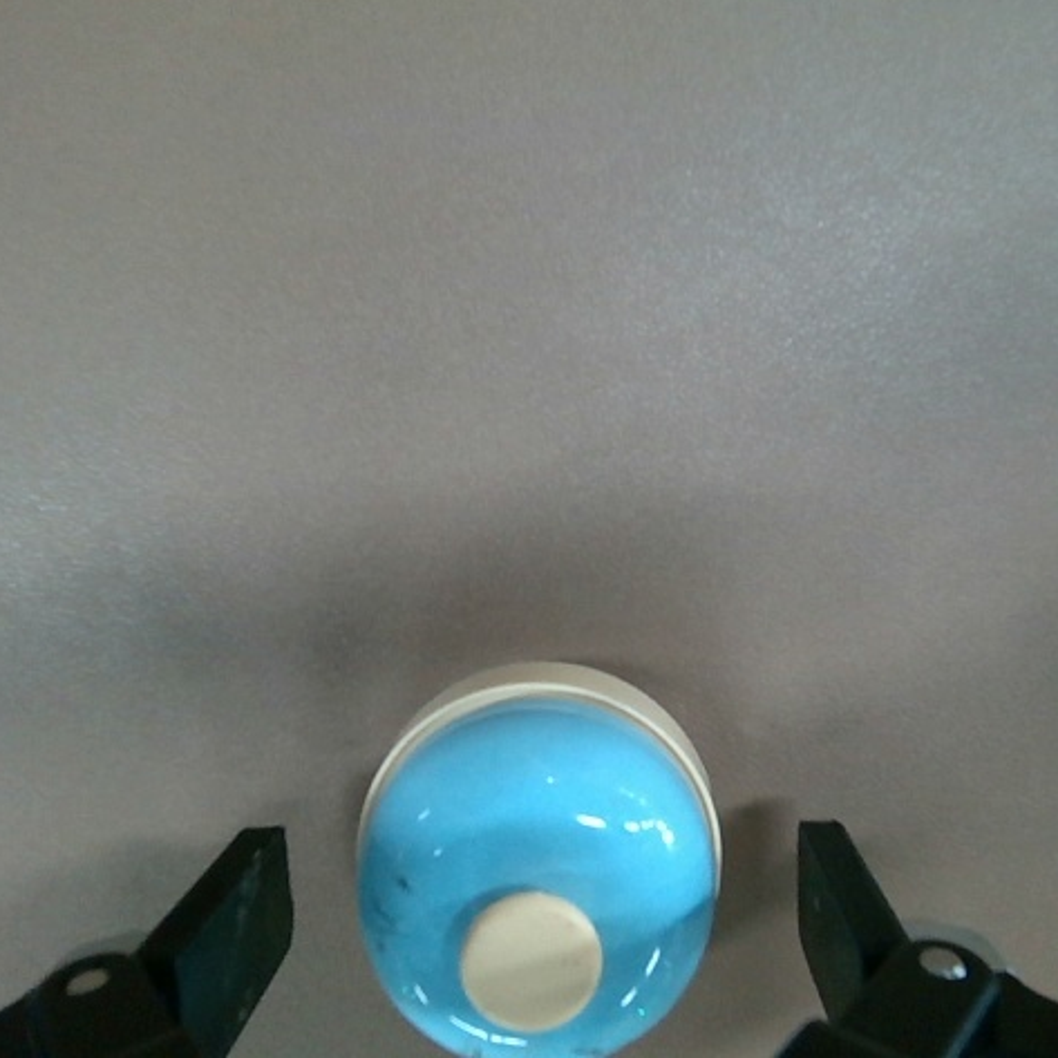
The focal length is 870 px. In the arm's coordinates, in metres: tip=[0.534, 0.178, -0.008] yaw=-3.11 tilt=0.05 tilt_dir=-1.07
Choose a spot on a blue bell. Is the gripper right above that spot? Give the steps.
Blue bell: at (540, 860)
Where the gripper would land: (543, 839)
Gap right in the image ≈ 0.004 m
Gap up in the image ≈ 0.017 m (as if seen from straight overhead; perspective puts the point's pixel below the landing spot)
Image right, in the arm's axes = (cos(yaw), sin(yaw)) = (cos(-3.11), sin(-3.11)) = (-1.000, -0.032)
Image up, in the arm's axes = (-sin(yaw), cos(yaw)) = (0.032, -1.000)
Move = gap right * image right + gap up * image up = 0.004 * (-1.000, -0.032) + 0.017 * (0.032, -1.000) = (-0.003, -0.017) m
Goal = tip + move = (0.534, 0.178) + (-0.003, -0.017) = (0.531, 0.161) m
Distance to move = sqrt((-0.003)^2 + (-0.017)^2) = 0.017 m
Lined up (within 0.02 m)? 0.017 < 0.02, so yes
